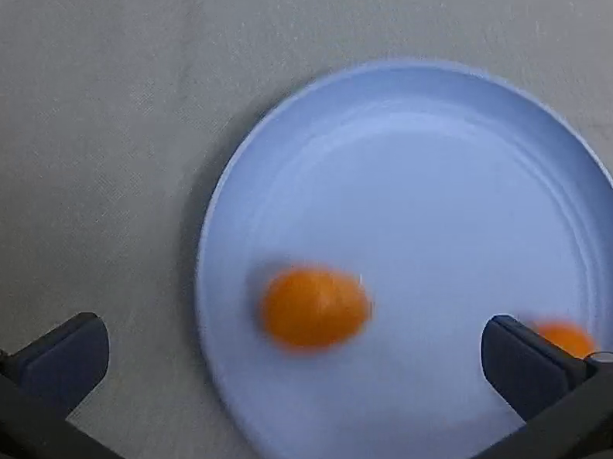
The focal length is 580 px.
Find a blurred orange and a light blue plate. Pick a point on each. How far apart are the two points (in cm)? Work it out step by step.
Blurred orange: pixel (313, 308), depth ≈ 21.0 cm
Light blue plate: pixel (433, 160), depth ≈ 26.1 cm
Difference in the image plane ≈ 8.0 cm
Depth difference = 26.1 - 21.0 = 5.1 cm
Distance = √(difference in the image plane² + depth difference²) = √(8.0² + 5.1²) = 9.5 cm
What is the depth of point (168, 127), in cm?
26.3
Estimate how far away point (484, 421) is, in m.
0.22
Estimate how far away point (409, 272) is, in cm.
24.3
